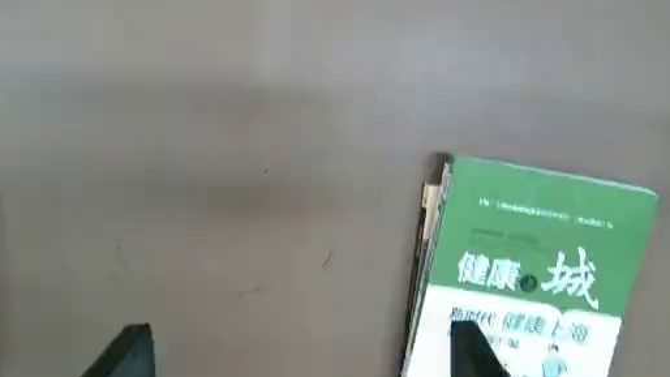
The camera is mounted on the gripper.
How far forward, along the gripper's axis, is the book at (528, 252) from the tips of the jaws? Roughly is fine. Tell me briefly. -> Roughly 26cm.
Horizontal alignment with the book at (528, 252) requires moving which way, left or right? Tell me briefly. -> Confirmed: right.
